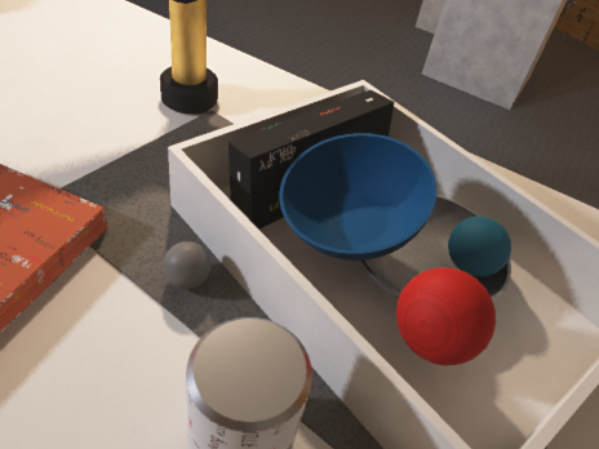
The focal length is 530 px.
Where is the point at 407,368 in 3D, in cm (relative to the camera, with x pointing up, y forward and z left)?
(-12.0, 44.5, -9.0)

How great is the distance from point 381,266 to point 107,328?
9.90 inches

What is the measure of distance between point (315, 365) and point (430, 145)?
28.0 centimetres

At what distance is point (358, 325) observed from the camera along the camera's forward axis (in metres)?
0.47

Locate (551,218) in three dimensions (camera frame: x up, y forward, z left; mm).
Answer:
(5, 497, -239)

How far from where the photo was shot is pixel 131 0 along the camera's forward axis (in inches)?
92.42

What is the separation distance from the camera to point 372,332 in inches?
18.31

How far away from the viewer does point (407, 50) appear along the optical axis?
2.36m

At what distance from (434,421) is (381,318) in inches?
5.73

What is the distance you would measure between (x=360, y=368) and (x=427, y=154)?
0.955 feet

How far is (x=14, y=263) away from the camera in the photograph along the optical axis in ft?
1.43

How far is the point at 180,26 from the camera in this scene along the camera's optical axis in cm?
59.3

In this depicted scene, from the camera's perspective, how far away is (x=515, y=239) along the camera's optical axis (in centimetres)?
53.8

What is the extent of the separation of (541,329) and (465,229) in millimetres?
119

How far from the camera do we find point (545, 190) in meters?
0.65

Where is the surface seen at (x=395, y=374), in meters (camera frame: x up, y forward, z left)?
(-0.101, 0.357, -0.065)

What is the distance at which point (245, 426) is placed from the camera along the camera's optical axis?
0.29 metres
